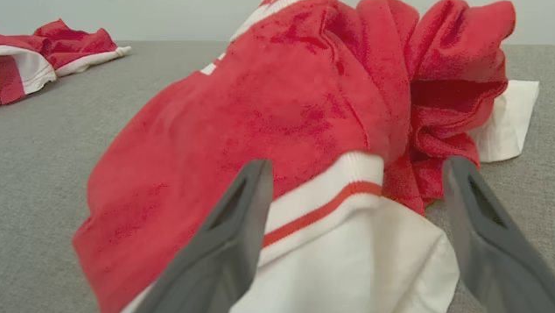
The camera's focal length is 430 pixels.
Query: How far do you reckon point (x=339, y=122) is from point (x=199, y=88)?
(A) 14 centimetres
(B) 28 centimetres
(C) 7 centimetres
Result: (C)
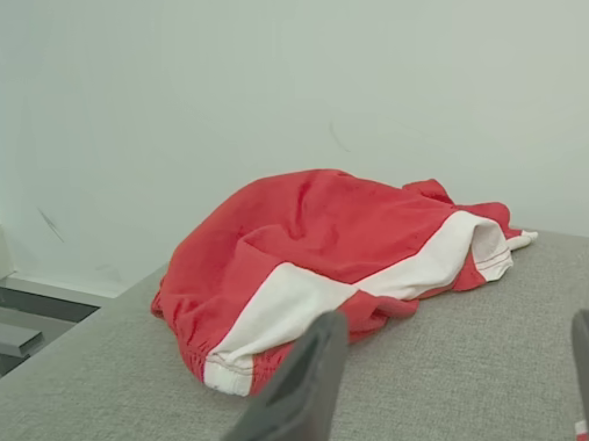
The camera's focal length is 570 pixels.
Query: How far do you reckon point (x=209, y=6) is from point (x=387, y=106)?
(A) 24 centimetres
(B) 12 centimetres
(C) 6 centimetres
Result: (A)
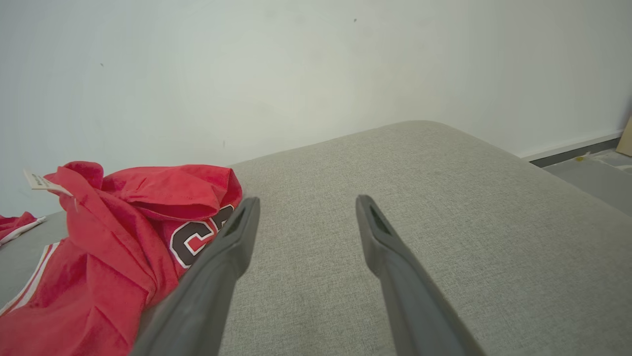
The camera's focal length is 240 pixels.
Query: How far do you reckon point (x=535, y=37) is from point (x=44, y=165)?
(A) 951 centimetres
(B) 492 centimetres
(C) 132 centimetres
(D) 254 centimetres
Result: (C)
